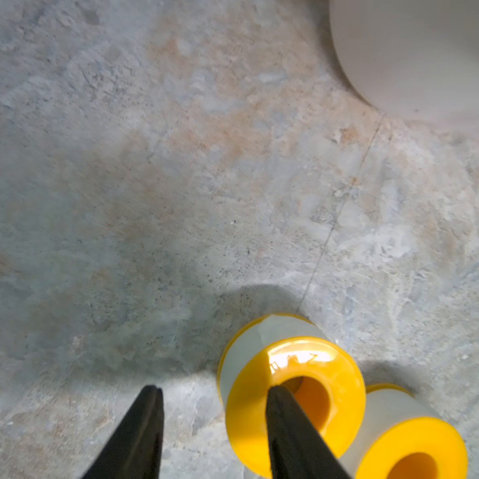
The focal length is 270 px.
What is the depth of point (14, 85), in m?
0.100
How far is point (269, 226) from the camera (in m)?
0.124
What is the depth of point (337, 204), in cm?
12.6
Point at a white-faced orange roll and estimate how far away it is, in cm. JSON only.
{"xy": [280, 350], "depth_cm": 9.4}
